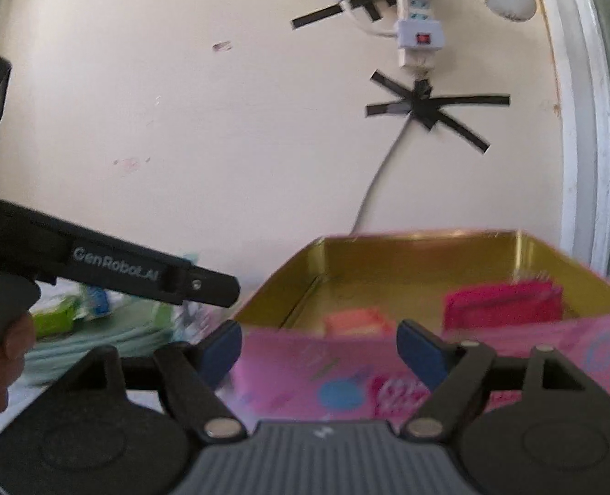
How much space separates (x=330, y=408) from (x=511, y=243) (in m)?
0.361

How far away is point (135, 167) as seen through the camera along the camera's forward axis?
1.769 ft

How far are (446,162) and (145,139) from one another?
1.615 feet

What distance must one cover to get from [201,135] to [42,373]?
1.351 ft

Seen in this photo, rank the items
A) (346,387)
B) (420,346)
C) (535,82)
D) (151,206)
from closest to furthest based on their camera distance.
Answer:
(420,346)
(346,387)
(535,82)
(151,206)

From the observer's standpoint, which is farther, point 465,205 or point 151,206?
point 151,206

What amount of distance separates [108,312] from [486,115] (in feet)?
1.859

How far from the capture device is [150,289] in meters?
0.133

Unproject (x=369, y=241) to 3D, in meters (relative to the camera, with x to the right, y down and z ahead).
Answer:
(0.089, -0.008, 0.468)

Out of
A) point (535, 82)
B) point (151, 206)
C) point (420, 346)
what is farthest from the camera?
point (151, 206)

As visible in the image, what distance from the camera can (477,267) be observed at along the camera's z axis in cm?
43.6

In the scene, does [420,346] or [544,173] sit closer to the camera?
[420,346]

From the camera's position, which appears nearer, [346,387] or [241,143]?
[346,387]

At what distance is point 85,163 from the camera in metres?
0.553

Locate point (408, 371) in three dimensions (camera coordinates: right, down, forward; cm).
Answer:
(5.7, 7.0, 17.7)

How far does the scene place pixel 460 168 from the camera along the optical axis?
46.5 centimetres

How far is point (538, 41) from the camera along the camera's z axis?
389 mm

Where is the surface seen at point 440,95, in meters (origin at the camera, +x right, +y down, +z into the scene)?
(0.198, -0.227, 0.443)

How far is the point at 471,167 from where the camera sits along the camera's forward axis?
462 mm

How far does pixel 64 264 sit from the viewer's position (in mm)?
105

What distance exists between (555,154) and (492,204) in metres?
0.148

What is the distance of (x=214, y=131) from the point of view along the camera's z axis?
50.6 centimetres

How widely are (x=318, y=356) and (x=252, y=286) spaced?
0.337 meters
